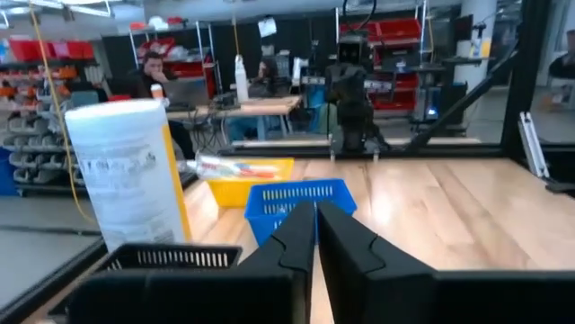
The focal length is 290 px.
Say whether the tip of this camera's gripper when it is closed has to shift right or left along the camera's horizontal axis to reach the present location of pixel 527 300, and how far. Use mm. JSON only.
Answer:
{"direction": "right", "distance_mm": 19}

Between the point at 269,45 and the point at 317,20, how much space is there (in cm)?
59.4

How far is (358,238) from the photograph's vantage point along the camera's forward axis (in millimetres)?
73

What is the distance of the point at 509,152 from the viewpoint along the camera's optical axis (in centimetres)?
66.8

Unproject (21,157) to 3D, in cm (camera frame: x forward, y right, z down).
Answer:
(288.1, -268.8, -7.8)

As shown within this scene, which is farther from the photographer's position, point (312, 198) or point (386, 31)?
point (386, 31)

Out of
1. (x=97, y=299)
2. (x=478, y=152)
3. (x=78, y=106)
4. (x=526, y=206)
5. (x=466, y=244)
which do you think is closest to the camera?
(x=97, y=299)

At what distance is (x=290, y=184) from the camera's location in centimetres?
48.8

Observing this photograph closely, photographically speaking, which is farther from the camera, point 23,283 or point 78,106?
point 78,106

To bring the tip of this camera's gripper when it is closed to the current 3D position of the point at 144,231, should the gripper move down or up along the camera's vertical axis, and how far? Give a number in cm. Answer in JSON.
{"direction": "down", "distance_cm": 6.2}

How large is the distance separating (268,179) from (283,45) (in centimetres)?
308.0

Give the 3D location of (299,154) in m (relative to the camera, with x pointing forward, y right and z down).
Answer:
(0.779, 0.026, -0.028)

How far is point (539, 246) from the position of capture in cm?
37.6

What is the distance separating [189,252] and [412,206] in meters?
0.368

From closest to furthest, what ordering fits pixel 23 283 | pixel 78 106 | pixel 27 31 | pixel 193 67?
pixel 23 283
pixel 78 106
pixel 27 31
pixel 193 67

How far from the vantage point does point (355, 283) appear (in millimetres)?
63

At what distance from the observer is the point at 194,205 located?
0.558 m

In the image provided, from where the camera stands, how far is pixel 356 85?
1.736 feet

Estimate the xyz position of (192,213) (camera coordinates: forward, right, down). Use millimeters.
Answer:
(530, -177, 89)

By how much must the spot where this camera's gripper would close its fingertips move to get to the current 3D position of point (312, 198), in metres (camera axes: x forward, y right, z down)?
(0.383, 0.028, 0.038)

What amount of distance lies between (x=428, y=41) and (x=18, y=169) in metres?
4.541

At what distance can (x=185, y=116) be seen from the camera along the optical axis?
220.5cm

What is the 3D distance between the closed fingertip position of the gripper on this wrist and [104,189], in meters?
0.314

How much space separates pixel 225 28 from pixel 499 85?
3287 mm

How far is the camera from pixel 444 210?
479mm

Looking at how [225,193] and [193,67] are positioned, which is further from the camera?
[193,67]

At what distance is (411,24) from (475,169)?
3.034 metres
